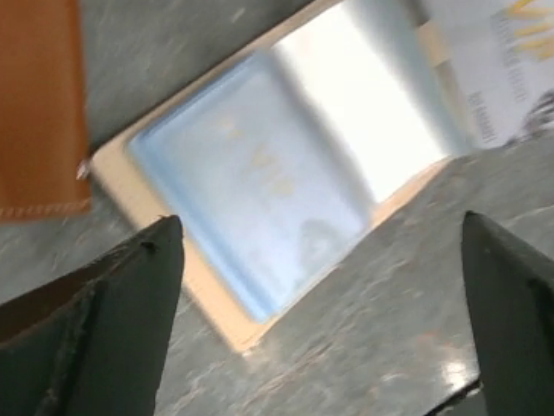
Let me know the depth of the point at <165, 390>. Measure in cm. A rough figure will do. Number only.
25

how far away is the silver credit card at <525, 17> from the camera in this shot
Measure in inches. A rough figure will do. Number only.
7

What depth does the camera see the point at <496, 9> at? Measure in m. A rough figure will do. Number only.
0.18

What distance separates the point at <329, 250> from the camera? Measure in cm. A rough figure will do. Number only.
27

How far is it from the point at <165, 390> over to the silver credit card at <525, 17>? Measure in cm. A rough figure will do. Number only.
20

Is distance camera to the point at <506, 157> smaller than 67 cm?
yes

